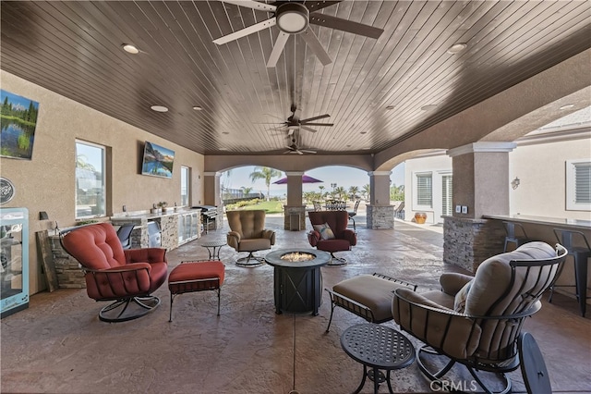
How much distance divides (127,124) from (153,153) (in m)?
0.89

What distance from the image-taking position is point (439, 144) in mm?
5500

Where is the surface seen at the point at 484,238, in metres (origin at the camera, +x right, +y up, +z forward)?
(3.32, -0.72, 4.43)

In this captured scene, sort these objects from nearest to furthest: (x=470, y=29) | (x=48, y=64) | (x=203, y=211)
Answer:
(x=470, y=29)
(x=48, y=64)
(x=203, y=211)

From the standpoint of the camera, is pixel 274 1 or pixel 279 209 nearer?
pixel 274 1

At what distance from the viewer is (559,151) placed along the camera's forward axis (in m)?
6.54

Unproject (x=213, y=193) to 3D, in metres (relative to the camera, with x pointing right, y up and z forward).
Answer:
(-3.20, 0.13, 9.89)

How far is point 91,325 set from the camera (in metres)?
2.74

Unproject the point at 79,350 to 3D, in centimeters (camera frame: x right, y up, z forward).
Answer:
(-195, -139, 228)

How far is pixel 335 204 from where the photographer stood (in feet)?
35.6

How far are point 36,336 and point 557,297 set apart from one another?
6.24 metres

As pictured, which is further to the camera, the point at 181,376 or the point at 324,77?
the point at 324,77

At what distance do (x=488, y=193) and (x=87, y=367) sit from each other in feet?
19.2

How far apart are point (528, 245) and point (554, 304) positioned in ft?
7.83

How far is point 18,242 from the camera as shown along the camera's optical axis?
126 inches

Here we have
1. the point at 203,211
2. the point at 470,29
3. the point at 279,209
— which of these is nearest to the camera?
the point at 470,29

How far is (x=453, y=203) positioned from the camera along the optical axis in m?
5.05

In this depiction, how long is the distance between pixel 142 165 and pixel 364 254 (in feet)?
18.2

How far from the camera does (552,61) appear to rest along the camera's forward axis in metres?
2.92

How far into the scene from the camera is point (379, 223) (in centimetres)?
966

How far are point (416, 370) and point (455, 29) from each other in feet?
9.83

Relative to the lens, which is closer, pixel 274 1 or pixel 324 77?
pixel 274 1

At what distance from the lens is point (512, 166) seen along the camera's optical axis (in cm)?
763
